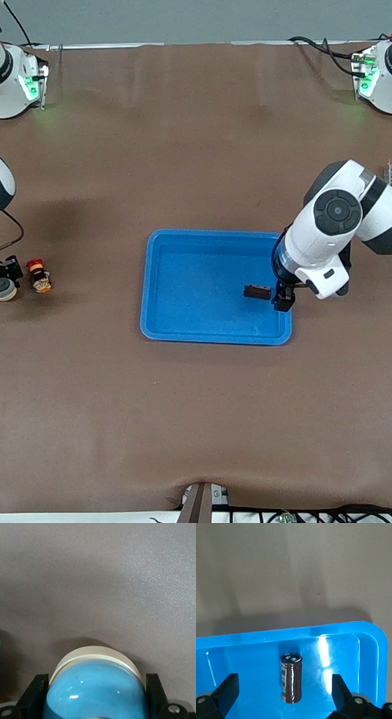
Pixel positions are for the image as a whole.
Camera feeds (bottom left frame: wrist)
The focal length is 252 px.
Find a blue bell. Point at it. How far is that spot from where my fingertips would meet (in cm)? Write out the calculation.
Where the fingertips would meet: at (96, 684), depth ≈ 16.4 cm
Blue bell: at (96, 703), depth ≈ 12.4 cm
Forward = object depth − fingertip depth = 12.4 − 16.4 = -4.0 cm
Right of the fingertips ≈ 0.3 cm
Down from the fingertips ≈ -0.6 cm
Straight-line distance = √(forward² + right² + down²) = √((-4.0)² + 0.3² + (-0.6)²) = 4.1 cm
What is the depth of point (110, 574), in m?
0.17
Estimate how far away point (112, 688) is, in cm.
12.8
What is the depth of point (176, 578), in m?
0.17
